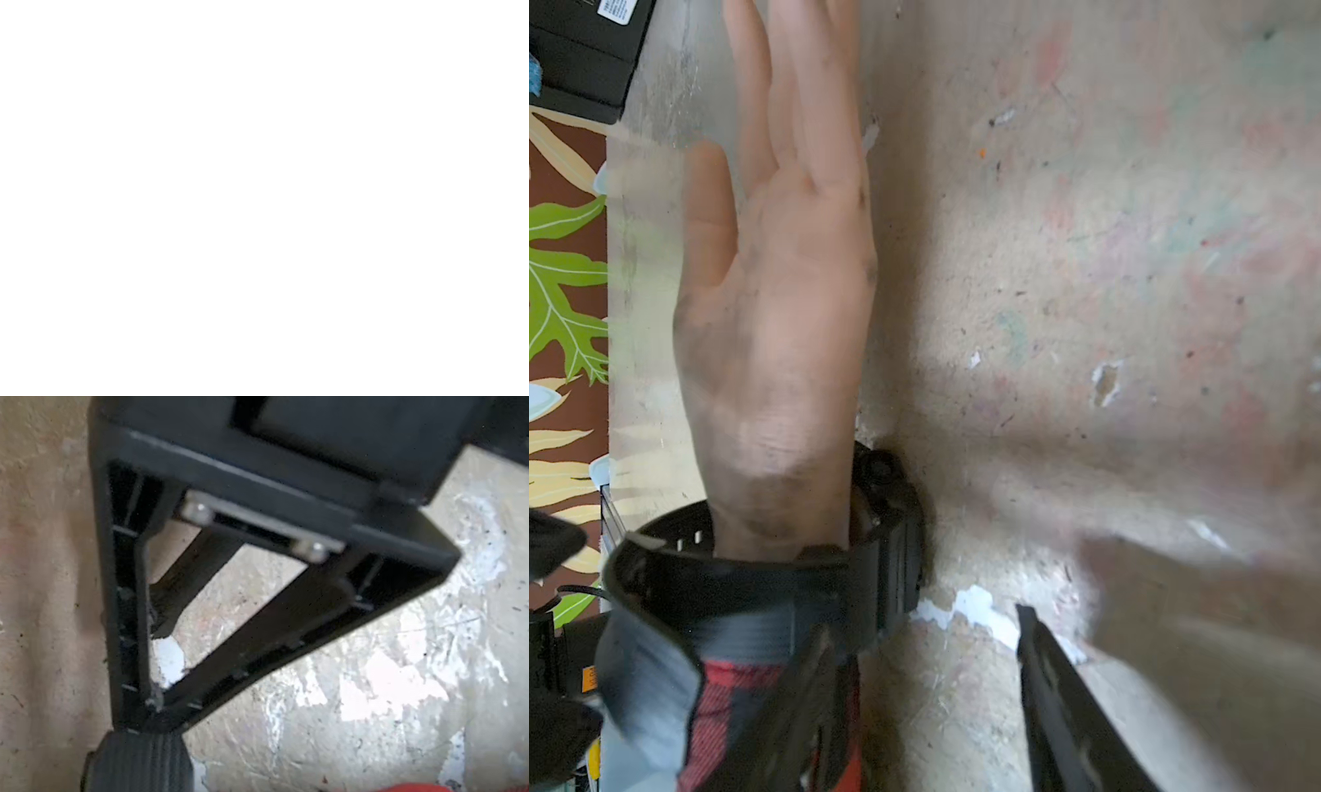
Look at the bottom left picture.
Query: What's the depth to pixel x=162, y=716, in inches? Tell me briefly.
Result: Estimated at 5.1 in.
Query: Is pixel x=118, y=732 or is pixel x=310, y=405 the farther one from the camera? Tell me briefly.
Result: Pixel x=118, y=732 is the farther one.
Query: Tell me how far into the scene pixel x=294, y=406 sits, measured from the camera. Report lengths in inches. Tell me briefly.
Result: I'd say 3.1 in.
